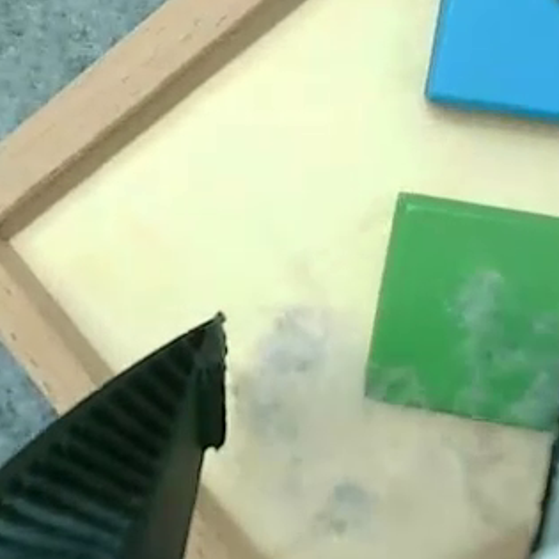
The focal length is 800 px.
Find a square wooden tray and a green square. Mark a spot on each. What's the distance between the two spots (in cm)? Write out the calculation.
Square wooden tray: pixel (220, 167), depth ≈ 13.4 cm
Green square: pixel (488, 286), depth ≈ 12.6 cm
Difference across the image ≈ 4.7 cm
Depth difference = 13.4 − 12.6 = 0.8 cm
Total distance = √(difference across the image² + depth difference²) = √(4.7² + 0.8²) = 4.8 cm
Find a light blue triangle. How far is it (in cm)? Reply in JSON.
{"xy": [511, 52], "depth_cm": 12.0}
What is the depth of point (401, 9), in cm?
12.7
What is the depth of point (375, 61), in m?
0.13
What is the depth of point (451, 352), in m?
0.13
